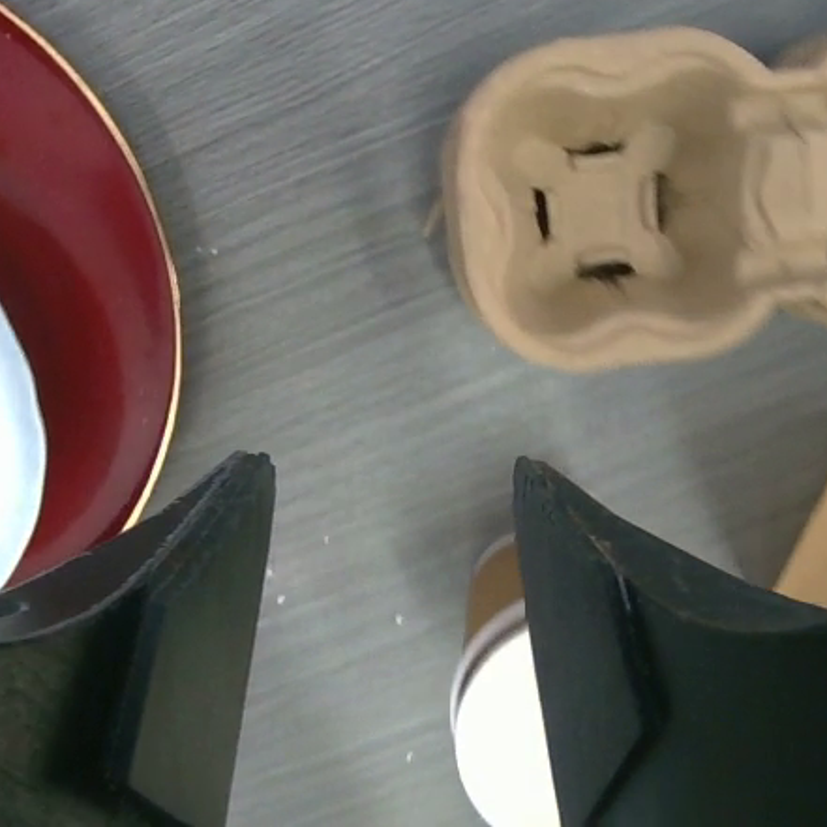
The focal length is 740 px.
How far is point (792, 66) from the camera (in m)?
0.242
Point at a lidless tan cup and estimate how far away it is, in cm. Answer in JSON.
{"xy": [509, 724], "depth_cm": 23.8}
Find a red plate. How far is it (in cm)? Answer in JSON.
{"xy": [87, 284], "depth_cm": 30.8}
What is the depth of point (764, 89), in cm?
22.8
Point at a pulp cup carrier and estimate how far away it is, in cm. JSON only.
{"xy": [706, 209], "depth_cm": 25.4}
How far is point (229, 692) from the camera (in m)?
0.114
